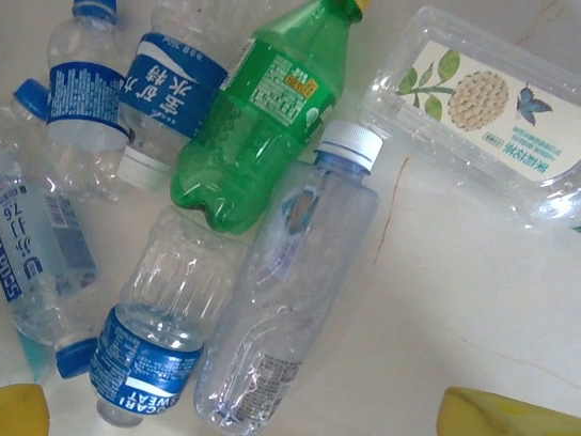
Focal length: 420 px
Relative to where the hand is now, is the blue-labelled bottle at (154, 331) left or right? left
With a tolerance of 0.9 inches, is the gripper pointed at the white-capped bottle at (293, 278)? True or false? False
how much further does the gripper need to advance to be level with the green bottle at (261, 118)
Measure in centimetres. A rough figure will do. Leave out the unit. 16
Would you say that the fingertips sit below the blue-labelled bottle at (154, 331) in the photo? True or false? True
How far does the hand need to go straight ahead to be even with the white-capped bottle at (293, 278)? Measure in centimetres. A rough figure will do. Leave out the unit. 12
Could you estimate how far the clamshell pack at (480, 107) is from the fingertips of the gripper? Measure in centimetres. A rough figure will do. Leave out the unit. 16
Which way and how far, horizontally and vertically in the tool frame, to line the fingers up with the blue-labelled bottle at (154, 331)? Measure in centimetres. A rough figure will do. 5 to the left, then 8 down
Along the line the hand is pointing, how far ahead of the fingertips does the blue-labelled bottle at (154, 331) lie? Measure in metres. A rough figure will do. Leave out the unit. 0.13
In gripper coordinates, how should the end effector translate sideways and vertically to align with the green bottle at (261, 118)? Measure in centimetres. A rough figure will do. 1 to the right, then 4 up
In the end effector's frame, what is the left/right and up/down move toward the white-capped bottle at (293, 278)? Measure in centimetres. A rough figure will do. 3 to the right, then 4 down
